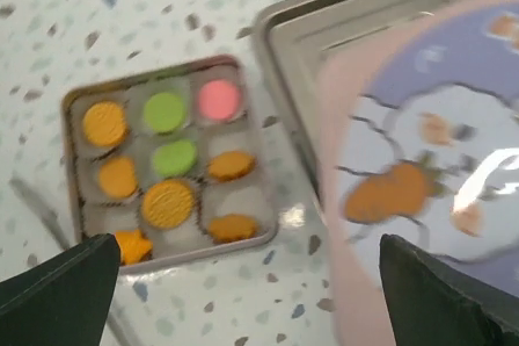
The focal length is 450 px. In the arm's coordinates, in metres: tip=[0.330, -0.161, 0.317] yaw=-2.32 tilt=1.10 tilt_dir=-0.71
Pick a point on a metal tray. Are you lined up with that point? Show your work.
Metal tray: pixel (380, 14)
Spot straight below the gripper: (283, 272)
Offset right in the image ≈ 0.109 m
Offset up in the image ≈ 0.276 m
Image right, in the arm's axes = (cos(yaw), sin(yaw)) = (cos(-2.32), sin(-2.32)) = (-0.681, -0.732)
Image up, in the arm's axes = (-sin(yaw), cos(yaw)) = (0.732, -0.681)
Move = offset right × image right + offset up × image up = 0.109 × (-0.681, -0.732) + 0.276 × (0.732, -0.681) = (0.128, -0.268) m
New position = tip + move = (0.330, -0.161) + (0.128, -0.268) = (0.458, -0.429) m
Length of the move = √(0.128² + (-0.268)²) = 0.297 m
Lined up (within 0.02 m)? 0.297 ≥ 0.02, so no
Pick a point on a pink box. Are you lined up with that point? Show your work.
Pink box: pixel (70, 165)
Spot straight below the gripper: (283, 272)
Offset right in the image ≈ -0.202 m
Offset up in the image ≈ 0.098 m
Image right, in the arm's axes = (cos(yaw), sin(yaw)) = (cos(-2.32), sin(-2.32)) = (-0.681, -0.732)
Image up, in the arm's axes = (-sin(yaw), cos(yaw)) = (0.732, -0.681)
Move = offset right × image right + offset up × image up = -0.202 × (-0.681, -0.732) + 0.098 × (0.732, -0.681) = (0.209, 0.081) m
New position = tip + move = (0.330, -0.161) + (0.209, 0.081) = (0.539, -0.080) m
Length of the move = √(0.209² + 0.081²) = 0.224 m
Lined up (within 0.02 m)? 0.224 ≥ 0.02, so no
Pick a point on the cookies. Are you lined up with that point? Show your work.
Cookies: pixel (168, 202)
Spot straight below the gripper: (283, 272)
Offset right in the image ≈ -0.107 m
Offset up in the image ≈ 0.063 m
Image right, in the arm's axes = (cos(yaw), sin(yaw)) = (cos(-2.32), sin(-2.32)) = (-0.681, -0.732)
Image up, in the arm's axes = (-sin(yaw), cos(yaw)) = (0.732, -0.681)
Move = offset right × image right + offset up × image up = -0.107 × (-0.681, -0.732) + 0.063 × (0.732, -0.681) = (0.119, 0.035) m
New position = tip + move = (0.330, -0.161) + (0.119, 0.035) = (0.449, -0.126) m
Length of the move = √(0.119² + 0.035²) = 0.124 m
Lined up (within 0.02 m)? 0.124 ≥ 0.02, so no
